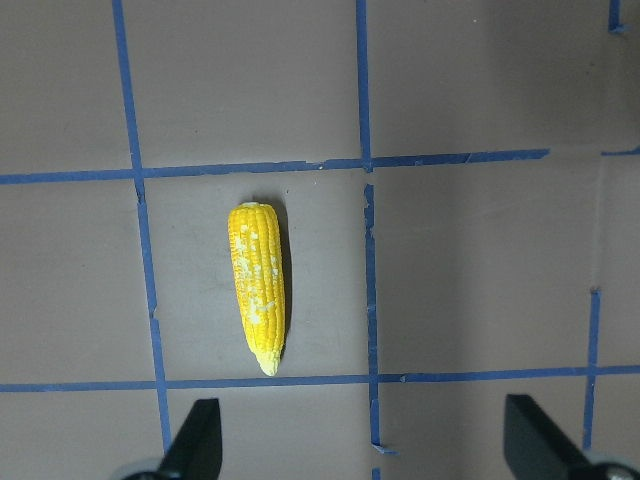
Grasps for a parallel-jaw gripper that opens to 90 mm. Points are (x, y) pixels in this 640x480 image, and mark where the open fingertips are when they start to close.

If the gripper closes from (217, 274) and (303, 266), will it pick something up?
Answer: Yes

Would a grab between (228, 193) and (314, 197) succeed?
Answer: No

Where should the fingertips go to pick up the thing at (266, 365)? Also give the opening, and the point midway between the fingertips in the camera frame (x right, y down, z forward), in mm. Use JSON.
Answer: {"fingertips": [[230, 295], [295, 290]], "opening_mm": 68, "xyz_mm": [-63, 54, 486]}

